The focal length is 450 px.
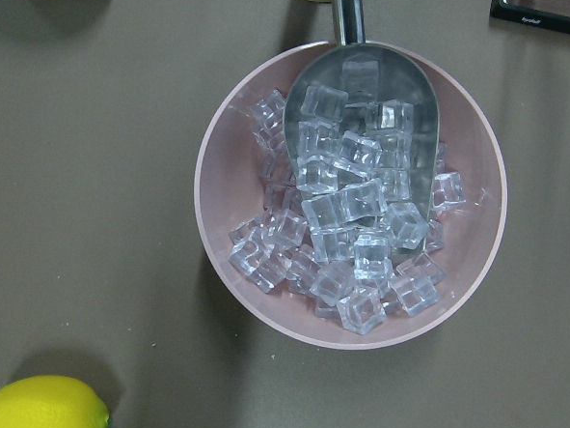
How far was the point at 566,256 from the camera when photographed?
14.79 inches

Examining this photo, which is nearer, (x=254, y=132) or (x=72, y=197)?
(x=254, y=132)

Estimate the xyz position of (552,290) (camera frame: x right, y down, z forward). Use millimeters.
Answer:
(225, 64, 373)

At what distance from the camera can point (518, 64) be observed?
393 millimetres

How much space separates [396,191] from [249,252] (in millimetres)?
108

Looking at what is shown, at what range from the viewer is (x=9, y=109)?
0.389 metres

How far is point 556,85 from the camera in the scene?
1.283ft

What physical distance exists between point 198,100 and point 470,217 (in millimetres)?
242

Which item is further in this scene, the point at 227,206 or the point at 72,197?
the point at 72,197

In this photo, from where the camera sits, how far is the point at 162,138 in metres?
0.386

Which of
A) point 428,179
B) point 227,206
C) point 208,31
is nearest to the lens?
point 428,179

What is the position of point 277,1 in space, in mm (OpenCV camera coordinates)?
(-7, -190, 400)

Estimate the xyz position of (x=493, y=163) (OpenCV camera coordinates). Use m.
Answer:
(0.137, -0.033, 0.291)

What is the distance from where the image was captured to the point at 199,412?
0.362 m

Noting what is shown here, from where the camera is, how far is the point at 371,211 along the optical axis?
0.291 meters

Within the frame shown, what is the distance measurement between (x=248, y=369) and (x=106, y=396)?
4.61 inches

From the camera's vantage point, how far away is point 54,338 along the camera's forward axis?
36.9 centimetres

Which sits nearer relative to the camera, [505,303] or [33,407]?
[33,407]

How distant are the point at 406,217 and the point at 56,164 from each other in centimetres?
29.4

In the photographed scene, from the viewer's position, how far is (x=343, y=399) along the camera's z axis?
363mm

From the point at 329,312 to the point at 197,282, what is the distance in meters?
0.122

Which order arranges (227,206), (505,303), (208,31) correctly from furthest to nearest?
(208,31) → (505,303) → (227,206)

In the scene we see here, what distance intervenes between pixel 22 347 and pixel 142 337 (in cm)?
9.9
